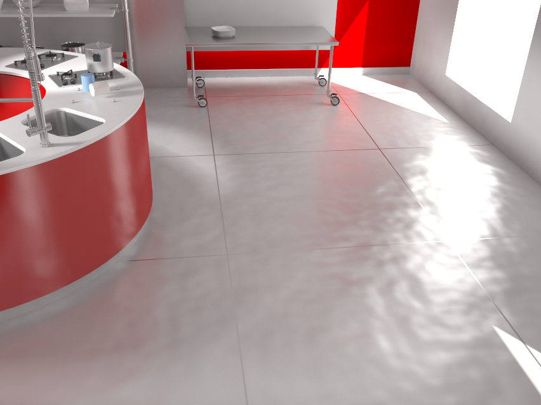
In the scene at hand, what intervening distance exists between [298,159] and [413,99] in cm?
212

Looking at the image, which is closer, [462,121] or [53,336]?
[53,336]

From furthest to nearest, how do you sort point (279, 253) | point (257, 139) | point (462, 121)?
point (462, 121) → point (257, 139) → point (279, 253)

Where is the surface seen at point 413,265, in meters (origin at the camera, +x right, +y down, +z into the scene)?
(0.91, 0.40, 3.57)

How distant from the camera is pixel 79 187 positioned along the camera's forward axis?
118 inches

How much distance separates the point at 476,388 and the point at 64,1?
4958mm

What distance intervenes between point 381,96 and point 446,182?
2.06 m

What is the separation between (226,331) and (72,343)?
2.60 feet

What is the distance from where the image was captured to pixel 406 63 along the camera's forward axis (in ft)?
23.2

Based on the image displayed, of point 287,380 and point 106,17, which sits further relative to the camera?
point 106,17

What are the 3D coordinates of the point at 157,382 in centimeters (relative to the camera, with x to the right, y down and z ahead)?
(-54, 86, 271)

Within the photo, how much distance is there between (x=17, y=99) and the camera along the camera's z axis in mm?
2760

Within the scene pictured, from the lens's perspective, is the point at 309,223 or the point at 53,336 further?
the point at 309,223

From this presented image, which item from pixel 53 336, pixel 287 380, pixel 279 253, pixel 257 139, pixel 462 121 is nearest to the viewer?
pixel 287 380

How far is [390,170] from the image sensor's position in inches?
186

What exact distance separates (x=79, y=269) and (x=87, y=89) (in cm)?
116

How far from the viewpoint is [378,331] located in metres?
3.04

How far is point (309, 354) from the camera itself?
114 inches

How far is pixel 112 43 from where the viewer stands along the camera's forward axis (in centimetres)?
615

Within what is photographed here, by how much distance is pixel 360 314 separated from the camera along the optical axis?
3158 mm

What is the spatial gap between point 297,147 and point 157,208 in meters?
1.55

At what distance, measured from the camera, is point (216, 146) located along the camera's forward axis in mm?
5057

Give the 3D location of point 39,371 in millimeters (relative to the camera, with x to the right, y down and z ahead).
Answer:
(-1120, 817, 2748)
